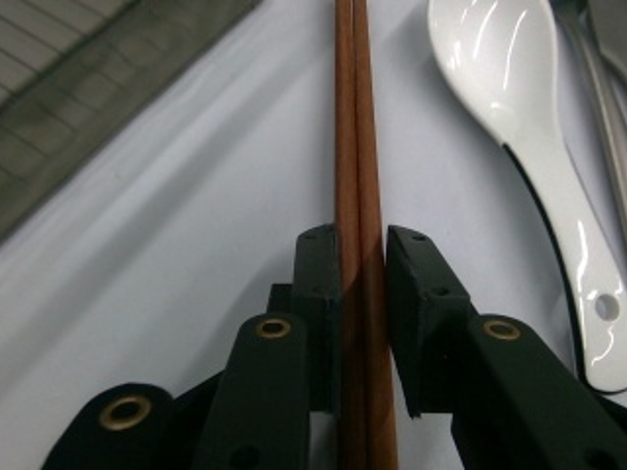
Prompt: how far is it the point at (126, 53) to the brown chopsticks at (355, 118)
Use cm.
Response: 6.6

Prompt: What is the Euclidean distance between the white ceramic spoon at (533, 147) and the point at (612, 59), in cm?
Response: 5.9

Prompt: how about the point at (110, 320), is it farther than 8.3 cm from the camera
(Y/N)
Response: Y

